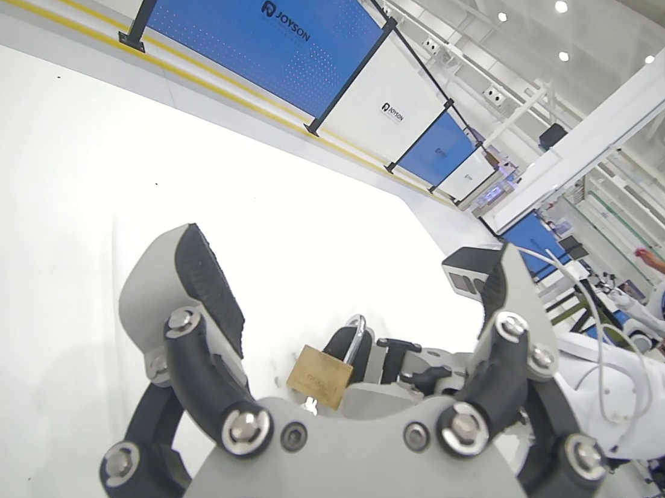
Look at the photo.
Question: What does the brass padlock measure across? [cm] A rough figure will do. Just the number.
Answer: 4

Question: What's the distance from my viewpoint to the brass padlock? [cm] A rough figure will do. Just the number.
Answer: 21

